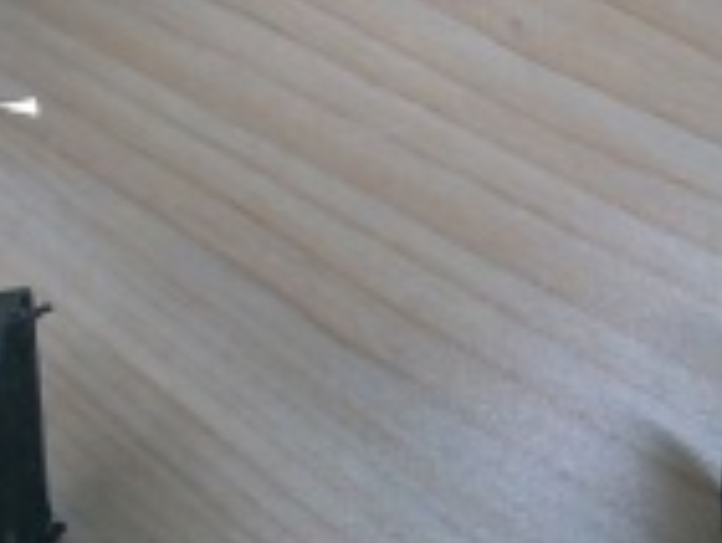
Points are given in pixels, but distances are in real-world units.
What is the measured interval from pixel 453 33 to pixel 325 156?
2.5 centimetres

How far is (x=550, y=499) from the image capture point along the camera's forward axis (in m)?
0.11

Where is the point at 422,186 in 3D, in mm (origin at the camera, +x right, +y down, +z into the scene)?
(7, -9, 126)

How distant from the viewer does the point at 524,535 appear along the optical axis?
0.11 meters

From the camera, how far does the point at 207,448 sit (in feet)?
0.36

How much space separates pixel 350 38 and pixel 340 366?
45mm

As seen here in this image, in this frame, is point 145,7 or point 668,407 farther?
point 145,7

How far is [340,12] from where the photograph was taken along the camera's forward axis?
139 millimetres

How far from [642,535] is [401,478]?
0.02 m

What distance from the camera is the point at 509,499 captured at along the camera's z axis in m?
0.11

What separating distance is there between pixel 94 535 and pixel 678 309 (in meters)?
0.06

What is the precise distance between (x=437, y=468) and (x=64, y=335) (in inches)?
1.60

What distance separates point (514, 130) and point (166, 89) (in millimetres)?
41

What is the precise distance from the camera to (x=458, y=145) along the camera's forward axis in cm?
12.9

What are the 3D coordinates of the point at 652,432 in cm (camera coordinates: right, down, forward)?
(2.9, 1.6, 11.2)

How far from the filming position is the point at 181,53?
134 millimetres

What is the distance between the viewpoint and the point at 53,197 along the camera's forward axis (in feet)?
0.40

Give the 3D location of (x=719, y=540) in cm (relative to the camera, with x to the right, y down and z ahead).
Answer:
(3.4, 2.5, 10.7)

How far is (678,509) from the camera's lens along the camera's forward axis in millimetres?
108
